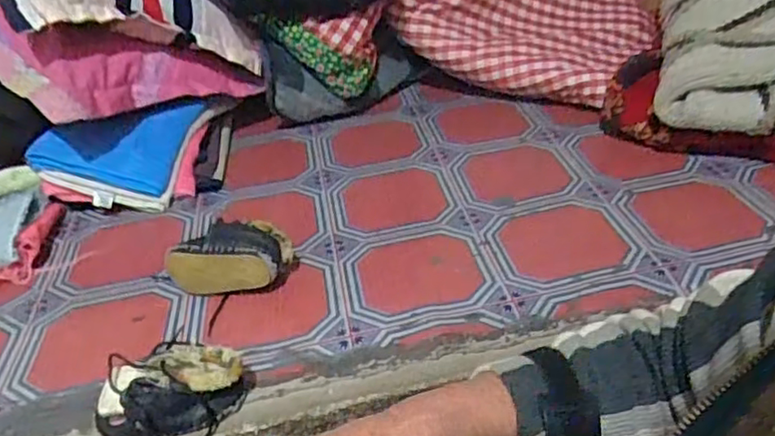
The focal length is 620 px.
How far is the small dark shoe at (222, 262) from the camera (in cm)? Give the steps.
Edge pixels: (165, 260), (294, 253)
True size across the line of sight ≈ 13.8 cm
Apparent size = √((294 - 165)² + (260 - 253)²) = 129 px
Distance from the camera = focal length × true size / apparent size = 620 × 13.8 / 129 = 66.3 cm
